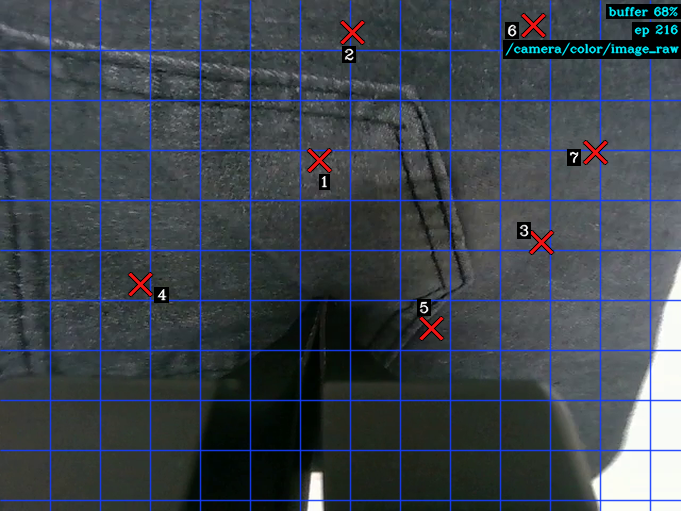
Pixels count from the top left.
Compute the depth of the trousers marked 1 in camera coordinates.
4.4 inches.
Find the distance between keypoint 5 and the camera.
5.3 inches.
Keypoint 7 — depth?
4.9 inches.
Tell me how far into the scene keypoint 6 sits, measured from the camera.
4.4 inches.
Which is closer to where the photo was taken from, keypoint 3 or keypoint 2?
Keypoint 2.
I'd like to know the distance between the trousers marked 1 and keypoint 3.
2.9 inches.
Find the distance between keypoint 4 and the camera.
4.7 inches.
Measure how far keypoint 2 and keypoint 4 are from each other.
3.5 inches.
